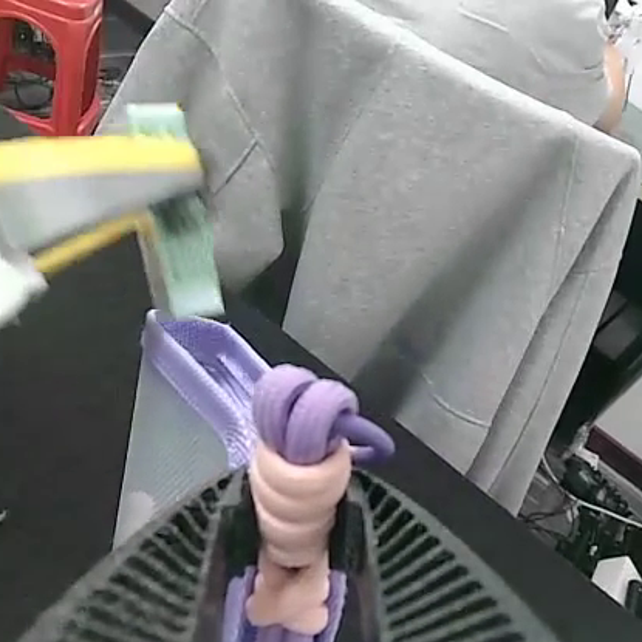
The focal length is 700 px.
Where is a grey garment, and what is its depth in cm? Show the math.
Position in the image: (454, 212)
Opposite edges: (122, 87), (589, 338)
Apparent span = √((589 − 122)² + (338 − 87)²) = 530 px
Real span ≈ 55.9 cm
Distance = focal length × real span / apparent span = 700 × 55.9 / 530 = 73.8 cm
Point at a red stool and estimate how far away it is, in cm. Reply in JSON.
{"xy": [62, 31], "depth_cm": 122.3}
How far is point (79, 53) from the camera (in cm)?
124.5
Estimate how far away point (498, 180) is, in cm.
68.8
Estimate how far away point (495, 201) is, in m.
0.70
